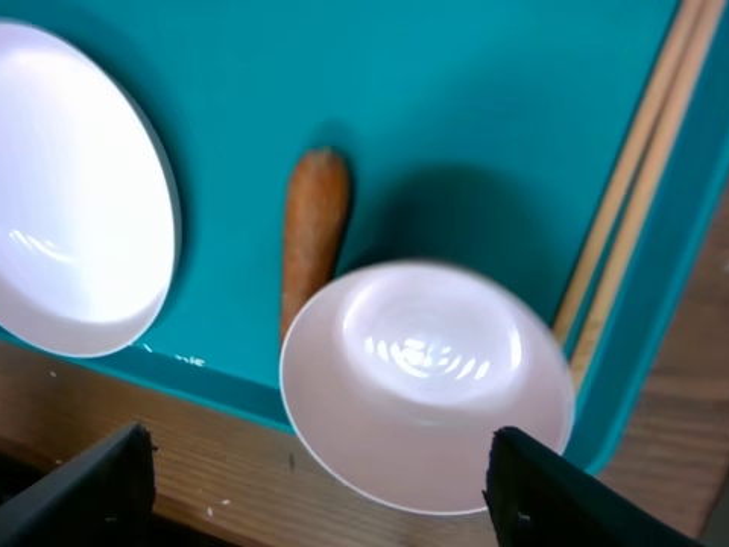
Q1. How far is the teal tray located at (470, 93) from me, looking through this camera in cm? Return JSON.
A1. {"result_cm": 20.4}

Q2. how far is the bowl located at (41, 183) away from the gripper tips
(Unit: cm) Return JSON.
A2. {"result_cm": 26.8}

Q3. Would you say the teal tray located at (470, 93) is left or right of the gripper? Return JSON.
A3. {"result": "right"}

